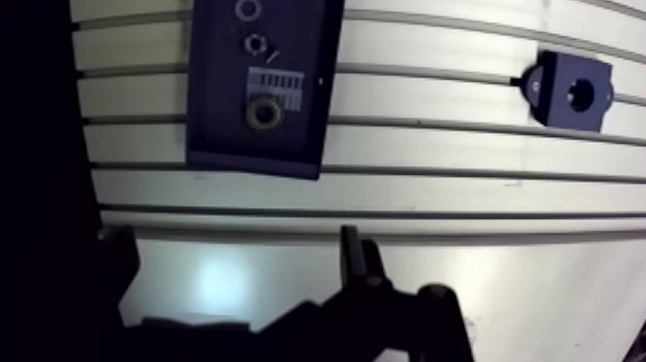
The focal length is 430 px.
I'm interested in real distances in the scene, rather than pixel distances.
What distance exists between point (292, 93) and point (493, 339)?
415mm

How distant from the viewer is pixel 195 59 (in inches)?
13.73

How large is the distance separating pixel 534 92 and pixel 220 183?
330 millimetres

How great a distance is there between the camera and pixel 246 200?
43.0cm

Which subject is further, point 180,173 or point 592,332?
point 592,332

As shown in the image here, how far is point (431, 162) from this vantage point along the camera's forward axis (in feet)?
1.37

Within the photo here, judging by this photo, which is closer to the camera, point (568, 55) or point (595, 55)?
point (568, 55)

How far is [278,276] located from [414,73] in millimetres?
256

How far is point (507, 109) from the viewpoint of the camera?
39.5cm

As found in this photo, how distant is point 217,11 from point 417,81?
194 mm

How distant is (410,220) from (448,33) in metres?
0.20

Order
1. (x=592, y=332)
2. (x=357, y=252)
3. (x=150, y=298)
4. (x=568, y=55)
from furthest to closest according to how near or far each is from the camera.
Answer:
(x=592, y=332), (x=150, y=298), (x=568, y=55), (x=357, y=252)

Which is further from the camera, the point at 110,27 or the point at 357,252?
the point at 110,27

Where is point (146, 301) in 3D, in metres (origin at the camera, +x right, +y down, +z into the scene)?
(-0.214, 0.146, 0.469)

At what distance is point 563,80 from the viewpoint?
0.36m

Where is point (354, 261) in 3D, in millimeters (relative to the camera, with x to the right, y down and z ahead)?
(10, 26, 137)

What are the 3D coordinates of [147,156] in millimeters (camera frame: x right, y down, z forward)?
(-179, -25, 407)

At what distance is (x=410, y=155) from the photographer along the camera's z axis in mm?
413

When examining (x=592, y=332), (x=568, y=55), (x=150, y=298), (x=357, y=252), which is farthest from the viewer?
(x=592, y=332)

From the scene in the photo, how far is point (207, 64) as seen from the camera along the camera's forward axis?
36.6cm

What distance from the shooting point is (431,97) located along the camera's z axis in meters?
0.39

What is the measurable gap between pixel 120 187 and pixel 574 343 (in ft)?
2.17

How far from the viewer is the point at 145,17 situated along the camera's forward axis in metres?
0.35
